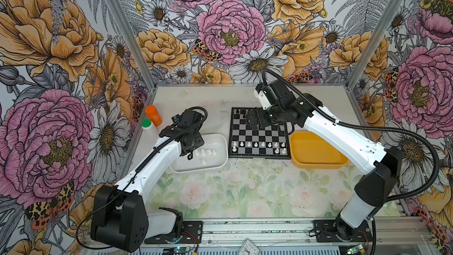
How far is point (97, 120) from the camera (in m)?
0.813
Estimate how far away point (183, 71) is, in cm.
122.0
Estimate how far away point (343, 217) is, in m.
0.643
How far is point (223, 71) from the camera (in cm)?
121.7
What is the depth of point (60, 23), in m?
0.646
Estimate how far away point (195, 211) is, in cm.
80.0
